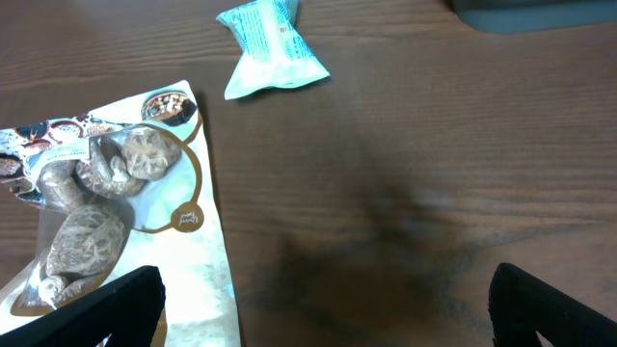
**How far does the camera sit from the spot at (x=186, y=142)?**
~253 mm

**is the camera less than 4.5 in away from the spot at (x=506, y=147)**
no

